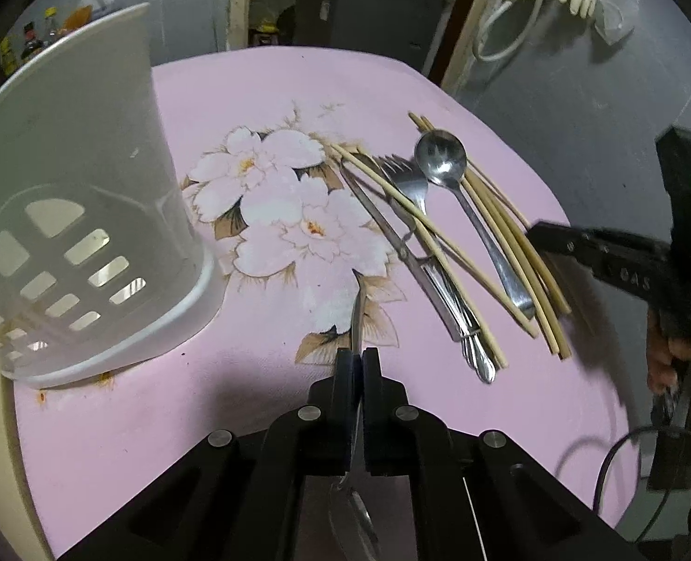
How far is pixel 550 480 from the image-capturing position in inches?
1.66

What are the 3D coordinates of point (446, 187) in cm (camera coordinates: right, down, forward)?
(7.6, -7.1, 19.9)

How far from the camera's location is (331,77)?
26.9 centimetres

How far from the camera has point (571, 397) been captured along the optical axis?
0.439 ft

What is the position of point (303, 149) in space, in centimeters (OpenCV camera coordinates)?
(-3.1, -9.6, 19.4)

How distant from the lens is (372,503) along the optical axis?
98mm

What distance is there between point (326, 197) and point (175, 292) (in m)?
0.109

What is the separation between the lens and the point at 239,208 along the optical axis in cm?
15.9

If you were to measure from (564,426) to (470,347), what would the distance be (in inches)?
3.68

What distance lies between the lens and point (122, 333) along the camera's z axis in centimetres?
8.9

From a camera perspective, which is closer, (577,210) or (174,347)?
(174,347)

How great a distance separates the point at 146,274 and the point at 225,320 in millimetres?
53

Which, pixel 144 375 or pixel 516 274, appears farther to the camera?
pixel 516 274

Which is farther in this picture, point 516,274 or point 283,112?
point 283,112

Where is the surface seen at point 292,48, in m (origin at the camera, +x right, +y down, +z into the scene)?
(-0.078, -0.333, 0.304)

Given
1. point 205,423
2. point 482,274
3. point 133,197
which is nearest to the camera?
point 133,197

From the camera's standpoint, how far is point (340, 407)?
85 millimetres

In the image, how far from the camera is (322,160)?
19.2 cm

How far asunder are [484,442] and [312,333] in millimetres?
89

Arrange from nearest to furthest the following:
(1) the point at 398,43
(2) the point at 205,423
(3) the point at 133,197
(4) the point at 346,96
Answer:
(3) the point at 133,197 → (2) the point at 205,423 → (4) the point at 346,96 → (1) the point at 398,43

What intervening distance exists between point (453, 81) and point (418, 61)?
0.366 metres

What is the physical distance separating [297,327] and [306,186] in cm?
9.3

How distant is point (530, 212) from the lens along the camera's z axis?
205 mm
